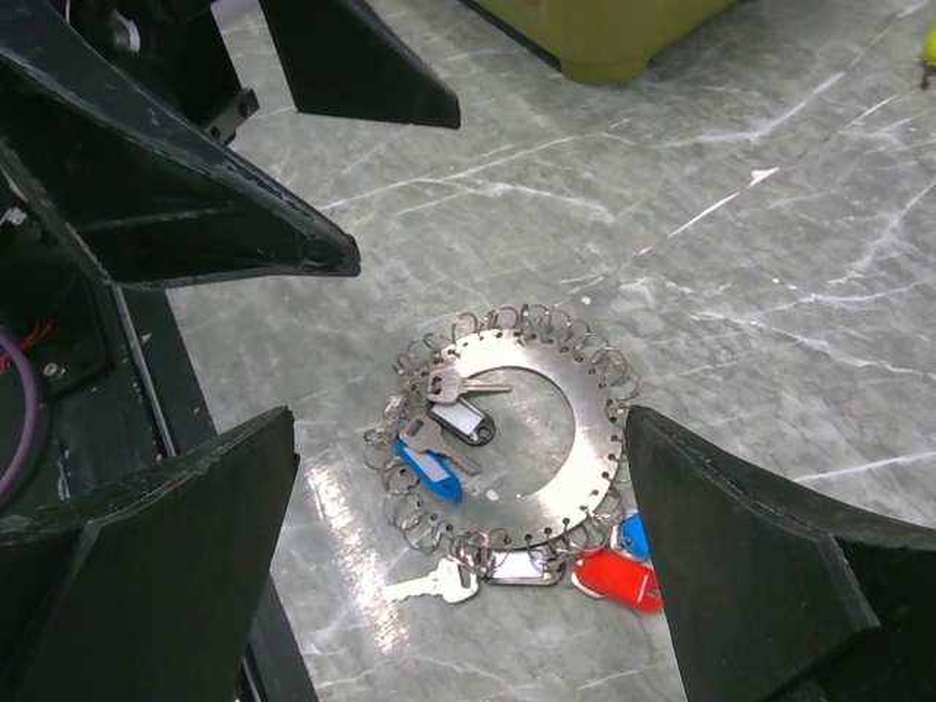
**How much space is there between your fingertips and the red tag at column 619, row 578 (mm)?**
The straight-line distance between the gripper tips and the red tag at column 619, row 578 is 195 mm.

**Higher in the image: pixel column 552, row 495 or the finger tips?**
The finger tips are higher in the image.

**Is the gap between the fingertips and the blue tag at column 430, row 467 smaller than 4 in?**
no

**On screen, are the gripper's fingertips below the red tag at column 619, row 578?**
No.

